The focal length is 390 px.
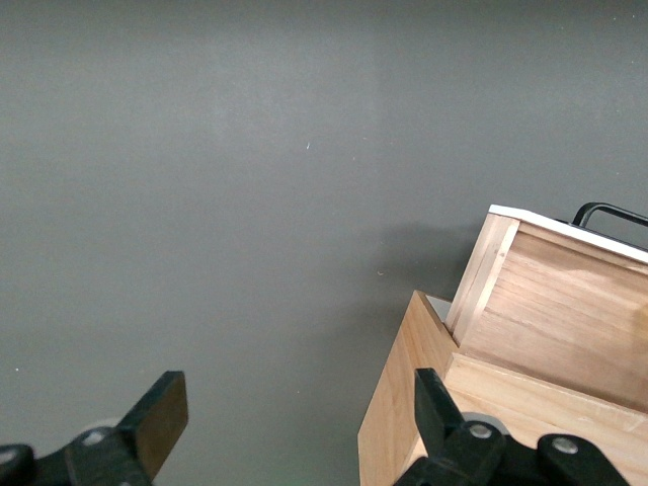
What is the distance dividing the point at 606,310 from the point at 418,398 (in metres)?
0.395

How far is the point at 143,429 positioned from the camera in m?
0.116

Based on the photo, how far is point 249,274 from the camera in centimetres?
57.7

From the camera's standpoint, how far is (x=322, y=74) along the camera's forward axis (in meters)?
0.515

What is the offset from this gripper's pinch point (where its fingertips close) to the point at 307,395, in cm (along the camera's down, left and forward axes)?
(17.0, 2.1, 45.0)

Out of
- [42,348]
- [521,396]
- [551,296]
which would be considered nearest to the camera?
[521,396]

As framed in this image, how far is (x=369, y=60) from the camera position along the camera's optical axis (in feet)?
1.671

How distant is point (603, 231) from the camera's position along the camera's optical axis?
1.779ft

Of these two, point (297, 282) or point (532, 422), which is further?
point (297, 282)

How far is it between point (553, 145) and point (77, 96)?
2.132 ft

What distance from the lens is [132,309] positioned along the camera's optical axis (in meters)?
0.596

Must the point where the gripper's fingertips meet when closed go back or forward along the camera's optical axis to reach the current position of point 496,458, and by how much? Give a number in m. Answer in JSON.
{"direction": "back", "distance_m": 0.068}

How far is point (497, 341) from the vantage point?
444 millimetres

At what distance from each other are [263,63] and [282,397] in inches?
19.30

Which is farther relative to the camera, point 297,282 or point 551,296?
point 297,282

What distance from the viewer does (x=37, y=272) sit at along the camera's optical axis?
1.934 feet

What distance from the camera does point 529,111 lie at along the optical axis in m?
0.514

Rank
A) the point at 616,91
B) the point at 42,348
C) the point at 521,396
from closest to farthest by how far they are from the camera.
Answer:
the point at 521,396 < the point at 616,91 < the point at 42,348

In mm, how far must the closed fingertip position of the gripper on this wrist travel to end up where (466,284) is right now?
311

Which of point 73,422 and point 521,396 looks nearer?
point 521,396

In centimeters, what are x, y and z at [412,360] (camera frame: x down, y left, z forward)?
(13.8, -10.4, 47.5)

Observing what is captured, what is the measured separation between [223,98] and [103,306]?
0.361 metres

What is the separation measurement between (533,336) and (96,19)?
673 millimetres

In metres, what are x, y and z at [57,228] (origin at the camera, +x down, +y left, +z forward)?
(-0.028, 0.398, 0.574)

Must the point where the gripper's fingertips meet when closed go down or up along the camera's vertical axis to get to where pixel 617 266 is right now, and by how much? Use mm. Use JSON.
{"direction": "up", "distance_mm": 42}

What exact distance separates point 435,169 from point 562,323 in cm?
24.4

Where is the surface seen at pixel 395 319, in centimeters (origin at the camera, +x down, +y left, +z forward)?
(10.7, -10.1, 58.2)
